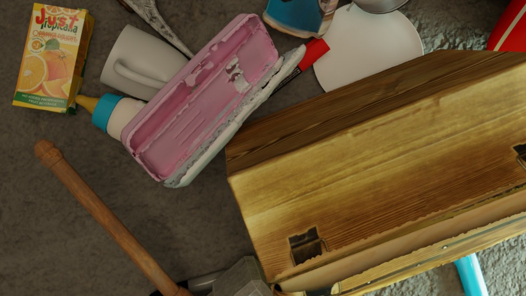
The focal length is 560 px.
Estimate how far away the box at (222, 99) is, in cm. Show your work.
Edges: (269, 34), (143, 168)
True size ≈ 18.8 cm
Size in pixels = √((269 - 143)² + (168 - 34)²) = 184 px
Distance = focal length × true size / size in pixels = 560 × 18.8 / 184 = 57.2 cm
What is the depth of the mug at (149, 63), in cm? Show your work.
Edges: (120, 33), (186, 65)
True size ≈ 7.9 cm
Size in pixels = √((186 - 120)² + (65 - 33)²) = 73 px
Distance = focal length × true size / size in pixels = 560 × 7.9 / 73 = 60.6 cm
